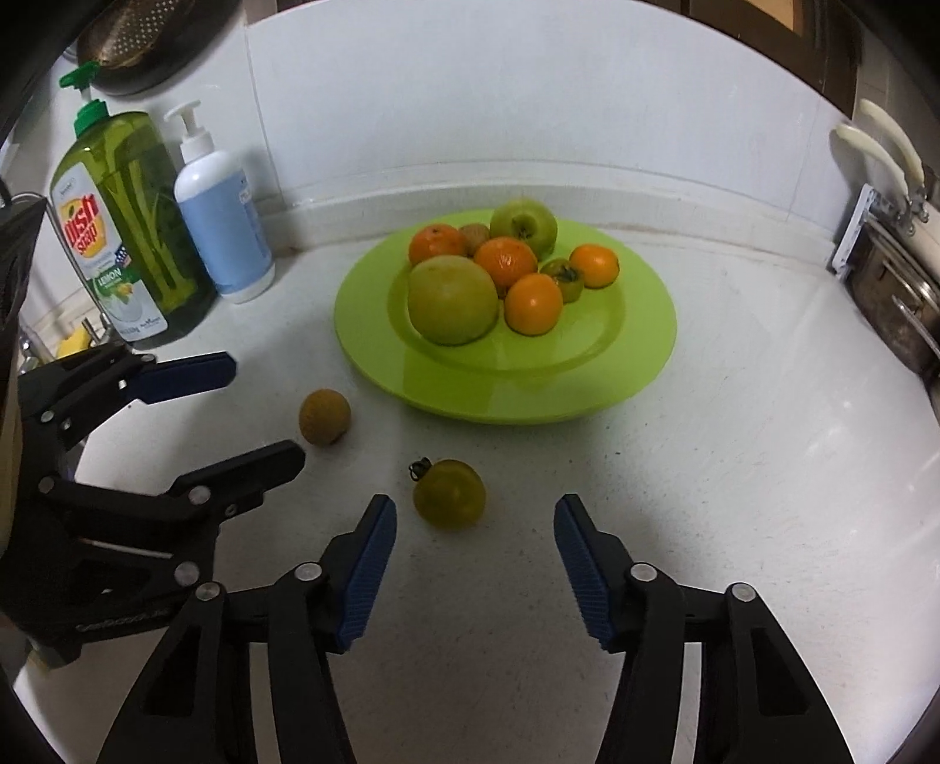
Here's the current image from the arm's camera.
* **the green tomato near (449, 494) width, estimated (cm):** 2.9
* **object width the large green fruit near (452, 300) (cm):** 4.9
